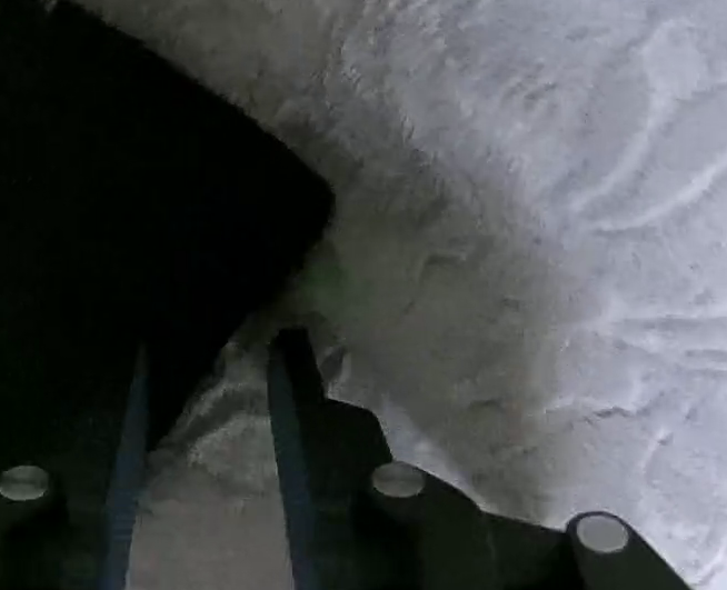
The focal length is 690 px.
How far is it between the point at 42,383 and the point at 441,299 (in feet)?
0.287

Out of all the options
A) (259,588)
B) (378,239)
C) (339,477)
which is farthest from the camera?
(259,588)

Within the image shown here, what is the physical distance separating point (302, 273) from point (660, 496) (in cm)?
7.1

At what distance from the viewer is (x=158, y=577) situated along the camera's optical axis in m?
0.142

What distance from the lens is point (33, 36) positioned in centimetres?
12.4

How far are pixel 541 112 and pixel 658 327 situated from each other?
35 mm

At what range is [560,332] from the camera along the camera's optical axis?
0.100m

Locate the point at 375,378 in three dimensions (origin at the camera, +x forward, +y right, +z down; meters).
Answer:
(0.114, 0.002, 0.014)

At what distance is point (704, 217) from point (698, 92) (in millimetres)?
17

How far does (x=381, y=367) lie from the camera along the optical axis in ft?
0.373

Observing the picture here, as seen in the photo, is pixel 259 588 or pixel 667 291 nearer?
pixel 667 291

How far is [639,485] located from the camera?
9.9 cm

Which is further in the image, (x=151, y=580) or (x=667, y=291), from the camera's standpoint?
(x=151, y=580)

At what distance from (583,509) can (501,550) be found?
0.090ft

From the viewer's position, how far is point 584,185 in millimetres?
94

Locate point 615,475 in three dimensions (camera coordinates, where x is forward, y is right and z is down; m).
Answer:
(0.100, 0.040, 0.029)

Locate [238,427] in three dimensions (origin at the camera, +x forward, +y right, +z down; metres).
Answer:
(0.129, -0.023, 0.026)

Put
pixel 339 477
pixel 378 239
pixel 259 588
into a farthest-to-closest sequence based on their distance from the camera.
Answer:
pixel 259 588 > pixel 378 239 > pixel 339 477

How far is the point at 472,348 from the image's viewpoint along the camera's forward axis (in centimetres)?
10.6

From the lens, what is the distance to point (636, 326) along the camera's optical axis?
3.76 inches

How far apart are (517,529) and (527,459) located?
22mm

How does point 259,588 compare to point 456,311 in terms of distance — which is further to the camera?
point 259,588

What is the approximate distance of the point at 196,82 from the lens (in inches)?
4.61
